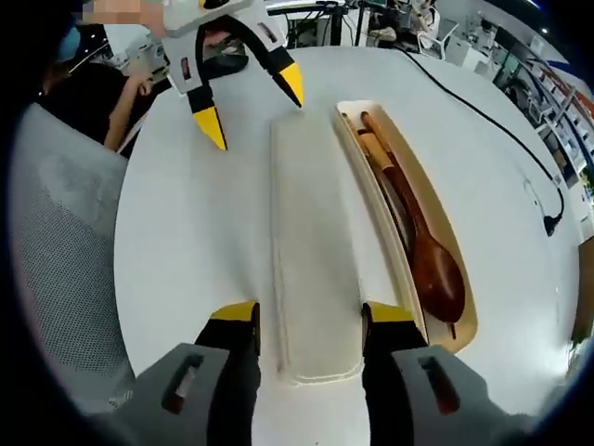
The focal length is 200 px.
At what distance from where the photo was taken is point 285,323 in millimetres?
118

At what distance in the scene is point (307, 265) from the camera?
135 mm

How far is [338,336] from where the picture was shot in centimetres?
11.1

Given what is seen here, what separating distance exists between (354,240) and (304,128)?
127 millimetres

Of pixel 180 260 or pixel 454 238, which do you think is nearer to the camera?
pixel 454 238

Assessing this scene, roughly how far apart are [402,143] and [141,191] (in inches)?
11.32

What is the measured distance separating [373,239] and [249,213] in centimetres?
10.1

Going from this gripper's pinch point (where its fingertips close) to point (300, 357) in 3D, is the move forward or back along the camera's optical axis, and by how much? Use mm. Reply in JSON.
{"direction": "back", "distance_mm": 21}

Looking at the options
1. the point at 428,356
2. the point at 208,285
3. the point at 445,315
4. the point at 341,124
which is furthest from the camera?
the point at 341,124

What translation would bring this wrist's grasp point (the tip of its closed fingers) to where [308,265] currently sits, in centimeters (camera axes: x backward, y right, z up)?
(-0.7, -1.0, 2.2)

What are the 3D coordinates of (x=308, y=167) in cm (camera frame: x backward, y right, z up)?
(-17.1, 0.2, 4.5)

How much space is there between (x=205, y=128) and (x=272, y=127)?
0.075 meters

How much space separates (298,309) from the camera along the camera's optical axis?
4.76 inches

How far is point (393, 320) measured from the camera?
7.9 centimetres

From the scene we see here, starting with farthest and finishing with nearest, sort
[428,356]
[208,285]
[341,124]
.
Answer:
[341,124] → [208,285] → [428,356]

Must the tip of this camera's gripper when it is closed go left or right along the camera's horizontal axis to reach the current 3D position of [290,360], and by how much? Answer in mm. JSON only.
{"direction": "left", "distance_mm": 22}

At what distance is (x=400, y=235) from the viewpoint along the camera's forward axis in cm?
13.9

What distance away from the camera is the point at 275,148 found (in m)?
0.182

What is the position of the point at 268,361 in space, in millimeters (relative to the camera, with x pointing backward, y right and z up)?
(-110, -27, -102)

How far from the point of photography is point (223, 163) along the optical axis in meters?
0.178

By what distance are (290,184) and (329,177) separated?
3.5 cm

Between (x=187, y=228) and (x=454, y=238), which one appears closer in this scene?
(x=454, y=238)

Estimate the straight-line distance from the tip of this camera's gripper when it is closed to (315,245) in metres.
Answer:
0.039

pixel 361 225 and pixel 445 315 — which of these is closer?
pixel 445 315

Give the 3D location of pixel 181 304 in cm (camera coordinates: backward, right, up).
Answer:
(-12.5, -10.2, -7.0)

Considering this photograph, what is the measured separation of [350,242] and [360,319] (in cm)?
5.6

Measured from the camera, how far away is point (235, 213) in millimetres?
156
